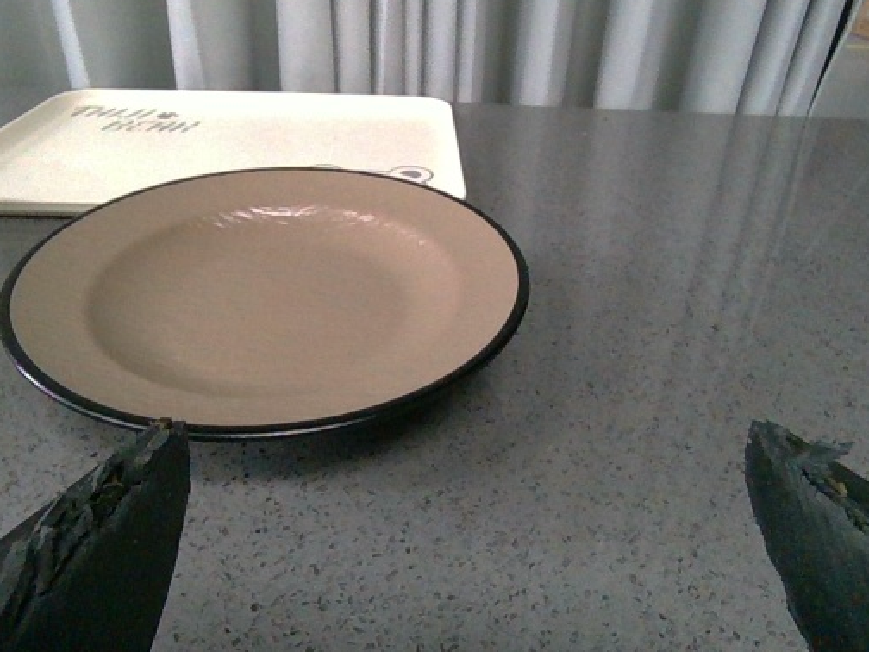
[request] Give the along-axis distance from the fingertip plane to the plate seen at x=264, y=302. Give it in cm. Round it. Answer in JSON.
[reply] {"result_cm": 21}
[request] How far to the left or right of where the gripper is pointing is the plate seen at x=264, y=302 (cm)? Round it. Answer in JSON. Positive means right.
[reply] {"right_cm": -7}
